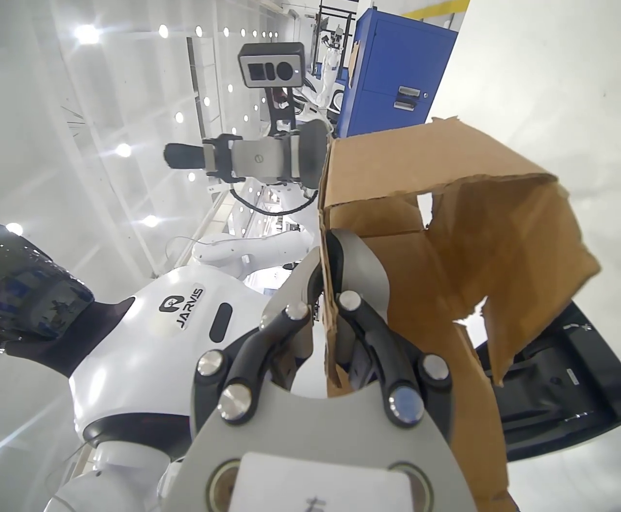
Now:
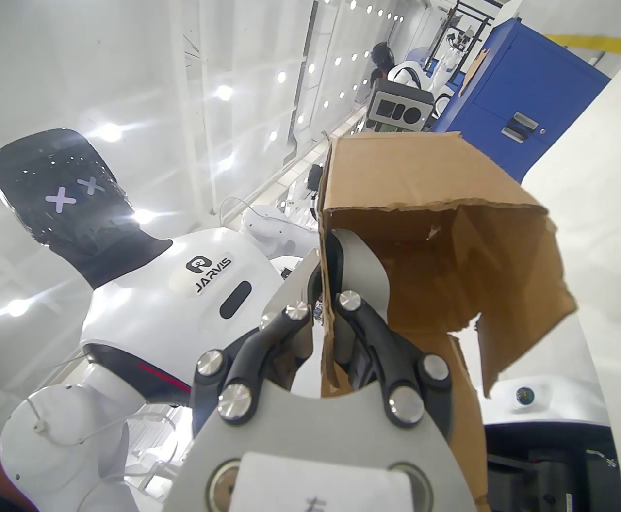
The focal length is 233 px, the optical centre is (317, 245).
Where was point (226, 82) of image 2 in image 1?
[122, 139]
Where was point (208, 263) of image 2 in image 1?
[181, 298]
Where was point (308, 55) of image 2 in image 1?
[199, 90]
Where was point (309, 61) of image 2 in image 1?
[202, 95]
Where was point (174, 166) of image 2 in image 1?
[96, 241]
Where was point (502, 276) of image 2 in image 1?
moved
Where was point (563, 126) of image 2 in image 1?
[434, 85]
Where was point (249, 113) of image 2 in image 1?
[158, 161]
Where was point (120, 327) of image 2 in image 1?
[115, 393]
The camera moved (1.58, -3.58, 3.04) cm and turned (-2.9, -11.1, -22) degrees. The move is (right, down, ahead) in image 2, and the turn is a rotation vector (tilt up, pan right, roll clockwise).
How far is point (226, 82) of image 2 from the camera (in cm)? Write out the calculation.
In image 1: (122, 139)
Lens distortion: too large to triangulate
Estimated depth ~ 342.6 cm
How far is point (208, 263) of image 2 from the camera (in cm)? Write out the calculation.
In image 1: (181, 298)
Lens distortion: too large to triangulate
Estimated depth ~ 36.2 cm
